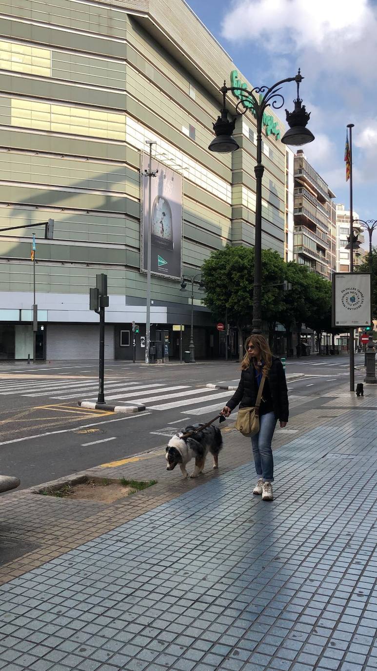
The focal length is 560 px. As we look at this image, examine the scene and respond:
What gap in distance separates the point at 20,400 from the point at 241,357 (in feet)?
104

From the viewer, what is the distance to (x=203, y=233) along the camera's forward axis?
194 ft

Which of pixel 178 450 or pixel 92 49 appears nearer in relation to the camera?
pixel 178 450

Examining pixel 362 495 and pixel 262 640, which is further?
pixel 362 495

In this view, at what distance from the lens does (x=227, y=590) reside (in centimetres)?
374

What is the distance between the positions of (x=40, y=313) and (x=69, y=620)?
41239 mm

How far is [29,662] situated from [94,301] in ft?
39.4

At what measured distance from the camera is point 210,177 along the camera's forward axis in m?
60.9

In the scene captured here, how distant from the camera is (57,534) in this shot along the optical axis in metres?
4.82

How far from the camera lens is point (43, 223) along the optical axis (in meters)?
22.2

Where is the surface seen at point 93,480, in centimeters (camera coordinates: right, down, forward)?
(-120, 182, 706)

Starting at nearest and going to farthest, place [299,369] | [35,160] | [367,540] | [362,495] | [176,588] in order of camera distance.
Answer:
[176,588]
[367,540]
[362,495]
[299,369]
[35,160]

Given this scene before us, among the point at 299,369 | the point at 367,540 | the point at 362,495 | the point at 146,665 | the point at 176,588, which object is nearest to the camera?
the point at 146,665

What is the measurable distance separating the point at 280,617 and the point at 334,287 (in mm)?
15240

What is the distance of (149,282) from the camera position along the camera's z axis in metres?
42.8

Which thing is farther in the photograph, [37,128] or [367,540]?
[37,128]

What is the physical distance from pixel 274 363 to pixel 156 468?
97.9 inches

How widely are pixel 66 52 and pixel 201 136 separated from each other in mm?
18254

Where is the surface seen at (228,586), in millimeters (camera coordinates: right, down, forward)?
(275, 1703, 3811)

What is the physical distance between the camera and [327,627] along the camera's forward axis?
3.26m

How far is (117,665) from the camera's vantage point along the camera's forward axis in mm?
2879

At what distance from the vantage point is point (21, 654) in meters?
2.98

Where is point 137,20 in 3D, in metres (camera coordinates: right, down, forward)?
(-4.30, -26.44, 47.06)
